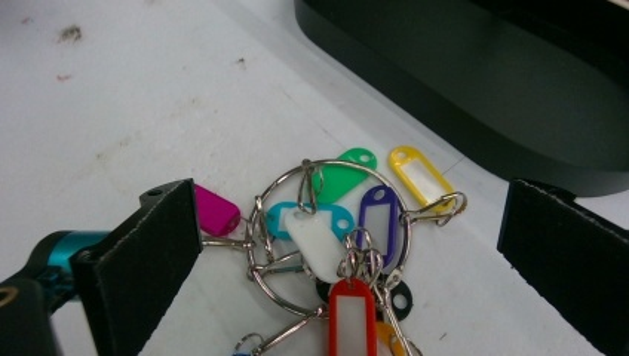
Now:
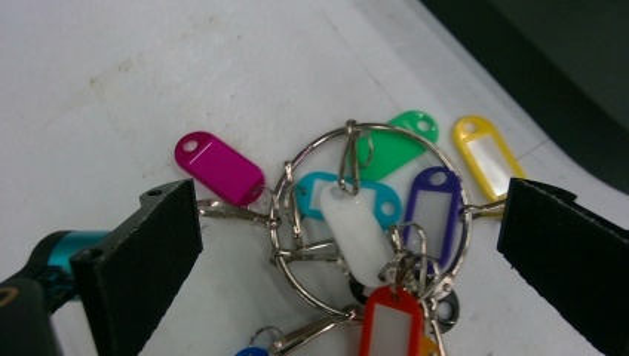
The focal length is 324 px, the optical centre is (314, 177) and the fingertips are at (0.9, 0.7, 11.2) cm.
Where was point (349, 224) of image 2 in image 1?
[310, 237]
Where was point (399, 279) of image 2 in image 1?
[354, 273]
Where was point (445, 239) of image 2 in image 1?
[389, 240]
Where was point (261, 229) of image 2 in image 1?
[240, 253]
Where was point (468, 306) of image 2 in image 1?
[419, 296]
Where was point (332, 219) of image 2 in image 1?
[296, 234]
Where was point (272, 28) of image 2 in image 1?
[241, 102]
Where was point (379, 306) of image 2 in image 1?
[339, 297]
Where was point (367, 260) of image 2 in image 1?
[327, 262]
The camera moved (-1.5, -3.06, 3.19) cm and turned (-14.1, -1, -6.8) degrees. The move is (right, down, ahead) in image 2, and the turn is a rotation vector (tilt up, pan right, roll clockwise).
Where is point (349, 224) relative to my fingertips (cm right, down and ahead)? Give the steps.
Match in image 1: (310, 237)
Lens distortion: small
Without the rotation = (310, 237) rotated by (14.1, 1, 6.8) degrees = (313, 156)
Disparity in y = 156 - 224 = -68 px
Pixels from centre = 156 - 177 = -21 px
Depth = (focal length · move down - pixels from centre · move ahead) / disparity = (324 · (-3.06) - (-21) · 3.19) / (-68) = (-991.44 - (-66.99)) / (-68) = -924.45 / (-68) = 13.6 cm
Right of the camera = (x - centre x) · depth / focal length = (349 - 314) · 13.6 / 324 = 1.5 cm
Down from the camera = (y - centre y) · depth / focal length = (224 - 177) · 13.6 / 324 = 2.0 cm
Offset = (right, down, depth) - fingertips = (1.5, 2.0, 13.6) - (0.9, 0.7, 11.2) = (0.6, 1.3, 2.4) cm
Would closing now pinch that exact spot? no
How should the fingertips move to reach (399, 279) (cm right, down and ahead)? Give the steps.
Match in image 1: (354, 273)
Lens distortion: small
Without the rotation = (354, 273) rotated by (14.1, 1, 6.8) degrees = (351, 195)
Disparity in y = 195 - 279 = -84 px
Pixels from centre = 195 - 177 = 18 px
Depth = (focal length · move down - pixels from centre · move ahead) / disparity = (324 · (-3.06) - 18 · 3.19) / (-84) = (-991.44 - 57.42) / (-84) = -1048.86 / (-84) = 12.5 cm
Right of the camera = (x - centre x) · depth / focal length = (399 - 314) · 12.5 / 324 = 3.3 cm
Down from the camera = (y - centre y) · depth / focal length = (279 - 177) · 12.5 / 324 = 3.9 cm
Offset = (right, down, depth) - fingertips = (3.3, 3.9, 12.5) - (0.9, 0.7, 11.2) = (2.4, 3.2, 1.3) cm
Would closing now pinch that exact spot? no
